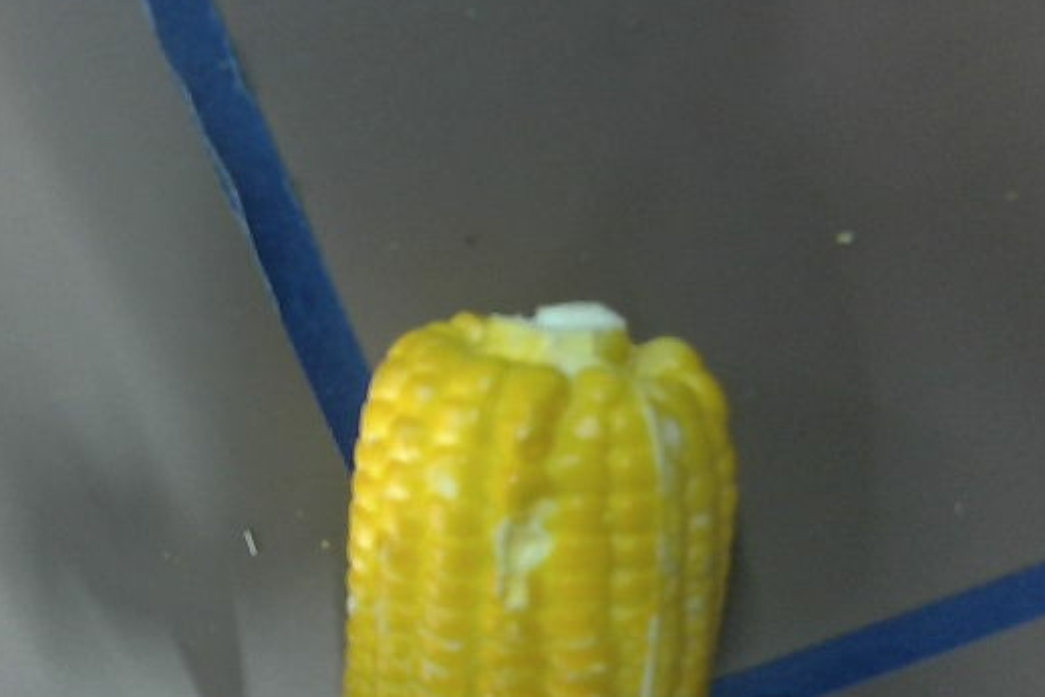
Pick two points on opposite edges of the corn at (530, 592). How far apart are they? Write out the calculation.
Physical span: about 4.8 cm
Edges: (349, 586), (721, 600)
Span in the image = sqrt((721 - 349)^2 + (600 - 586)^2) = 372 px
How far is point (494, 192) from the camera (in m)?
0.144
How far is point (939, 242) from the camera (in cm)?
14.6
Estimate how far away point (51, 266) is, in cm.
14.7
